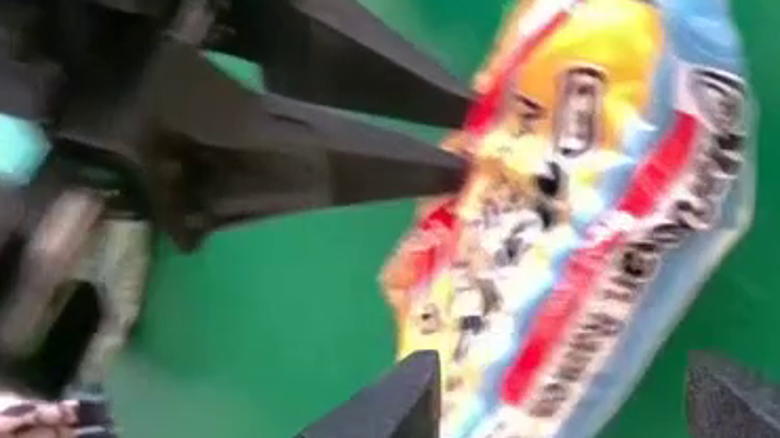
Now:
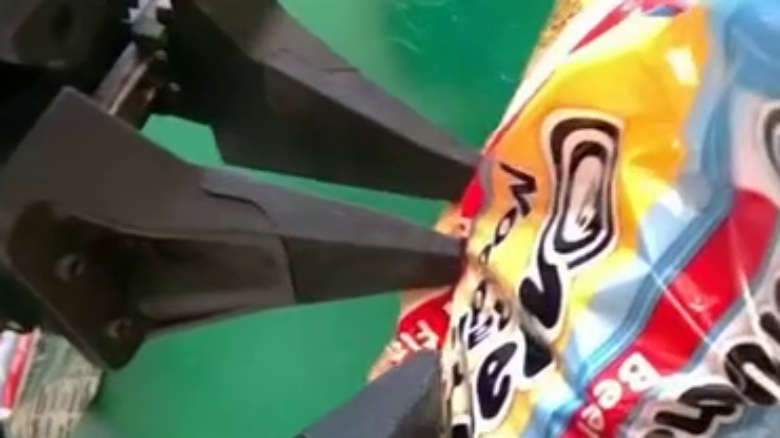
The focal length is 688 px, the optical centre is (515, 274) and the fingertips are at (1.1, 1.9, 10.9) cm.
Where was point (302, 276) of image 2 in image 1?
[341, 184]
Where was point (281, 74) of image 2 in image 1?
[322, 24]
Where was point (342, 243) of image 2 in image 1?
[375, 156]
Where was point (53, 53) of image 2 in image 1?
[152, 4]
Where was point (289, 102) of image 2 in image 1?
[329, 46]
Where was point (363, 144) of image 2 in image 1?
[388, 81]
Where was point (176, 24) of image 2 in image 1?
out of view
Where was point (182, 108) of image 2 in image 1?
[236, 46]
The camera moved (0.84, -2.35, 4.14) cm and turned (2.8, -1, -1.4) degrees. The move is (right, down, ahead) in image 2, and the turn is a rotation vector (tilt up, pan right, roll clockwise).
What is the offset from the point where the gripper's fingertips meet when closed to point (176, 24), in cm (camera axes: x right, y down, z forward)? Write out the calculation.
Same point in image 1: out of view, so can't triangulate
Depth: about 14.4 cm
Right of the camera = (x - centre x) * depth / focal length = (176 - 515) * 14.4 / 688 = -7.1 cm
Down from the camera = (y - centre y) * depth / focal length = (24 - 274) * 14.4 / 688 = -5.2 cm
Offset = (right, down, depth) - fingertips = (-7.1, -5.2, 14.4) - (1.1, 1.9, 10.9) = (-8.2, -7.1, 3.5) cm
Between the fingers? no
